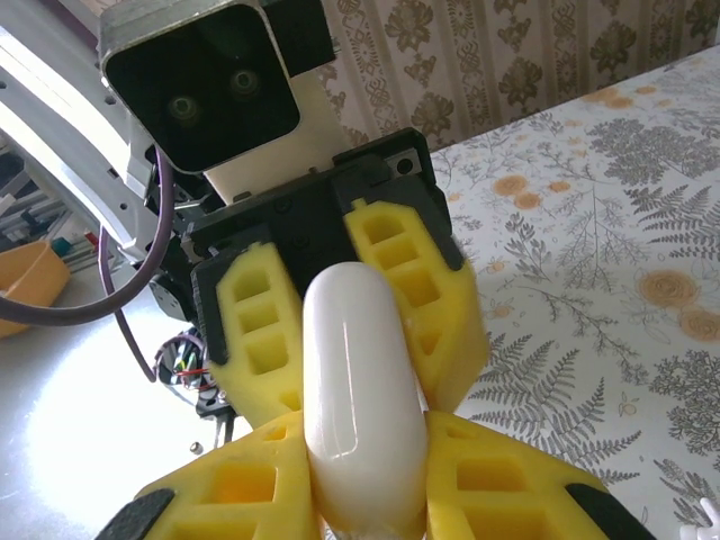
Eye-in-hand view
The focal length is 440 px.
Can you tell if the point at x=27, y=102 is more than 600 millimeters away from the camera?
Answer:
no
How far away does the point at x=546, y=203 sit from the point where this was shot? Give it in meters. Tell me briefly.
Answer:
Along the camera's viewing axis, the point at x=546, y=203 is 0.476 meters out.
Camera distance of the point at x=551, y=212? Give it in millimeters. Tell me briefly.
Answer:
The camera sees the point at x=551, y=212 at a depth of 463 millimeters.
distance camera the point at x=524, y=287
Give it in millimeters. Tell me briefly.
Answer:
Along the camera's viewing axis, the point at x=524, y=287 is 402 millimeters out.
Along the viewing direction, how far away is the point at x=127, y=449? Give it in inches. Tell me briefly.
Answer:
Looking through the camera, the point at x=127, y=449 is about 16.7 inches away.
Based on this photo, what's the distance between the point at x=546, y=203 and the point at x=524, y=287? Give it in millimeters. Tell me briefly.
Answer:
As the crow flies, the point at x=546, y=203 to the point at x=524, y=287 is 126 millimeters.
